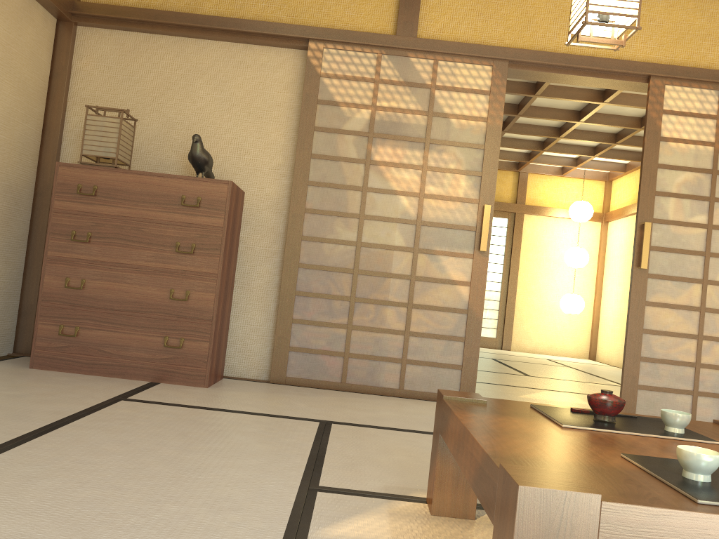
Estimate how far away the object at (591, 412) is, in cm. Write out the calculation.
Opposite edges: (570, 410), (636, 416)
Actual size ≈ 19.6 cm
Apparent size = √((636 - 570)² + (416 - 410)²) = 66 px
Focal length ≈ 620 px
Depth = focal length × actual size / apparent size = 620 × 19.6 / 66 = 184.1 cm
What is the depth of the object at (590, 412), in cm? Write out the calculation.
Opposite edges: (570, 410), (636, 415)
Actual size ≈ 19.7 cm
Apparent size = √((636 - 570)² + (415 - 410)²) = 66 px
Depth = focal length × actual size / apparent size = 620 × 19.7 / 66 = 185.1 cm
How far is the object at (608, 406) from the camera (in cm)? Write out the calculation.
Opposite edges: (588, 403), (625, 403)
Actual size ≈ 10.3 cm
Apparent size = 625 - 588 = 37 px
Depth = focal length × actual size / apparent size = 620 × 10.3 / 37 = 172.6 cm
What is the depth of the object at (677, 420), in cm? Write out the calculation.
Opposite edges: (660, 416), (691, 416)
Actual size ≈ 8.2 cm
Apparent size = 691 - 660 = 31 px
Depth = focal length × actual size / apparent size = 620 × 8.2 / 31 = 164.0 cm
